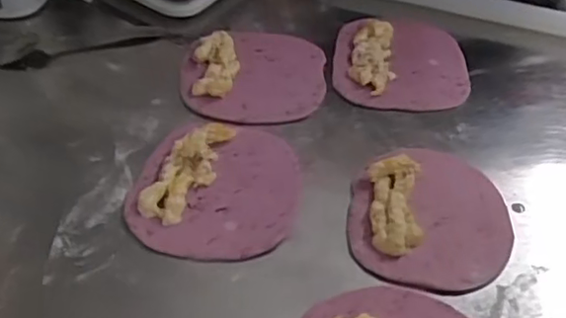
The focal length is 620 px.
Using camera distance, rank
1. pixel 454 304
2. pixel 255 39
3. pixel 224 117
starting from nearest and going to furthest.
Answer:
pixel 454 304 < pixel 224 117 < pixel 255 39

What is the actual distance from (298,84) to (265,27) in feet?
0.365

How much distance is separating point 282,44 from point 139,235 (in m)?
0.259

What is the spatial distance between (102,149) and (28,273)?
12.9cm

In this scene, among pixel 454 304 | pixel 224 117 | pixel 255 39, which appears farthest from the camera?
pixel 255 39

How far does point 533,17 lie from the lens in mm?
684

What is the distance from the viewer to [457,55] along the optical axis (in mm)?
645

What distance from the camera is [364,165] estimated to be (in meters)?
0.536

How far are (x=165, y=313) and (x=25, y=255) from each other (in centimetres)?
11.8

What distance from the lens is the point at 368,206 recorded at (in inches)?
19.75

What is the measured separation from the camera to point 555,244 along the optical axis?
49.3 cm

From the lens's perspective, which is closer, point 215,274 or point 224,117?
point 215,274

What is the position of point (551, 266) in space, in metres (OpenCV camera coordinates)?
(0.210, 0.084, 0.478)

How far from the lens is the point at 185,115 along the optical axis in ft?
1.866

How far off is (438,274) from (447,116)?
0.597 feet

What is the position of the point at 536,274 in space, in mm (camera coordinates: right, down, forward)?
(195, 89, 471)

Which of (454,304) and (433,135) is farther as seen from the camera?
(433,135)

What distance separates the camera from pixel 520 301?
0.455m

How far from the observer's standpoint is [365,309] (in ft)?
1.449

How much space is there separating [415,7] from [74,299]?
48.3 cm

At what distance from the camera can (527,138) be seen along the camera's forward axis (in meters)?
0.571

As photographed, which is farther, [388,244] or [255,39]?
[255,39]

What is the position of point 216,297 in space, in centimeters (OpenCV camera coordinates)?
(-4.8, 10.1, 45.2)
